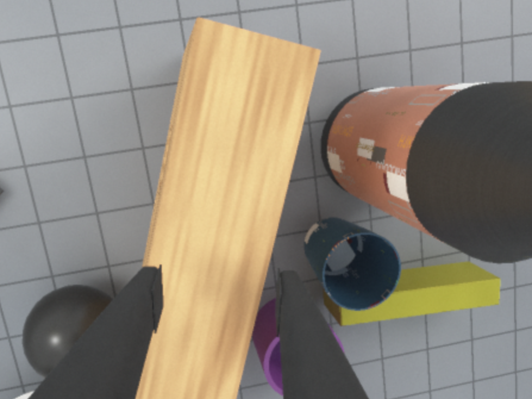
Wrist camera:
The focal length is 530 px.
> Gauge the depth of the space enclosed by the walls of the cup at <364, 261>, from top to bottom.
5 cm
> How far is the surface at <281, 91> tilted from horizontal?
0 deg
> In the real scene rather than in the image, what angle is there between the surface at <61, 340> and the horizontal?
21 deg
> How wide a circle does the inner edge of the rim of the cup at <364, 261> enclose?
4 cm
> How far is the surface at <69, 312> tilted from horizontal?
49 deg
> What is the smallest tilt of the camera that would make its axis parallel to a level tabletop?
75 deg
